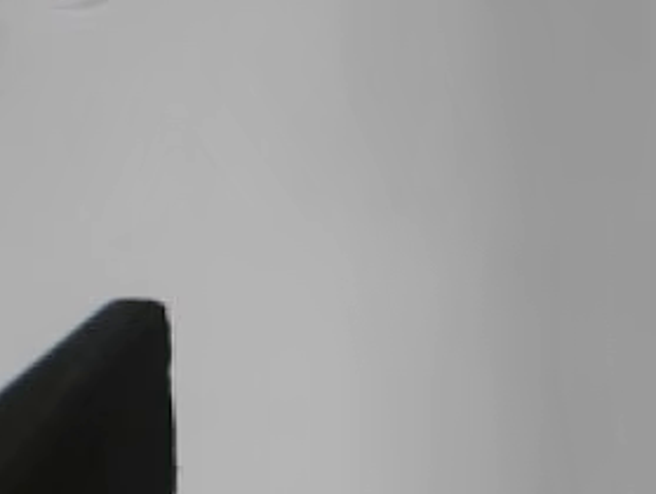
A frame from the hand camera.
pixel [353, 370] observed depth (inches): 13
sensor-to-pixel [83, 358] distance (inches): 4
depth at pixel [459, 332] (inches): 13
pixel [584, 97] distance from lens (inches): 12
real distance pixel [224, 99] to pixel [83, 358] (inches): 9
